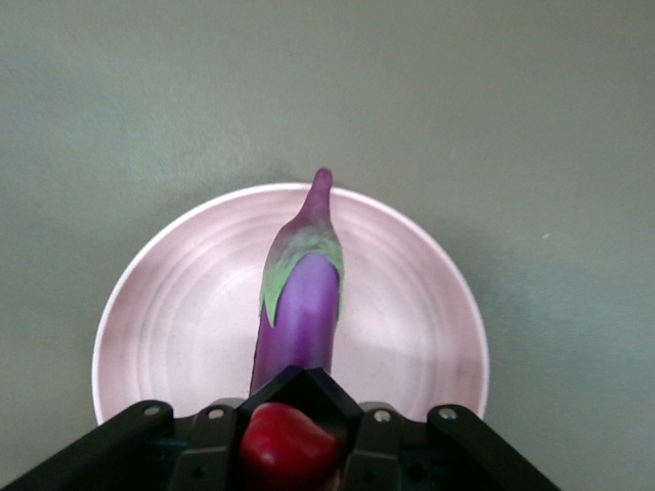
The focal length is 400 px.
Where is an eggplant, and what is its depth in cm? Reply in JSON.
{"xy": [301, 307], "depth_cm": 15.9}
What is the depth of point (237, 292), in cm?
21.2
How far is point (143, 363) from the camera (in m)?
0.208
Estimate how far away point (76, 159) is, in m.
0.209
